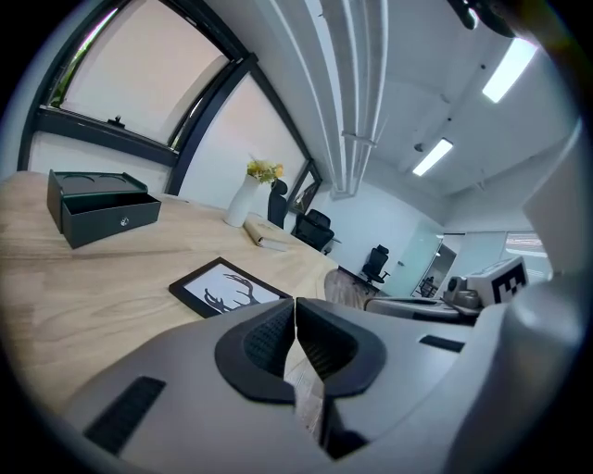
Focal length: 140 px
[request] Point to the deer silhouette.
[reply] [228, 289]
